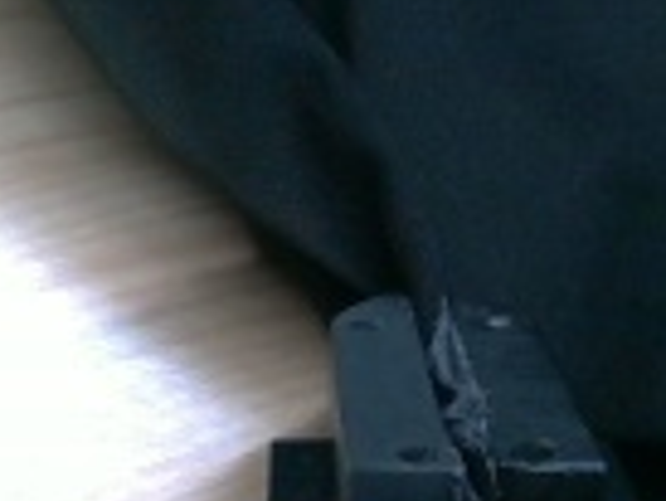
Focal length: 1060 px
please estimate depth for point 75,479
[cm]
10.6 centimetres
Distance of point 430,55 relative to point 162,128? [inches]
1.7 inches
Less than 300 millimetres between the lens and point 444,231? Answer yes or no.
yes
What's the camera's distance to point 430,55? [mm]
135 millimetres
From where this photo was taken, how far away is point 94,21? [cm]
10.7 centimetres
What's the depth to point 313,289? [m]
0.111 metres
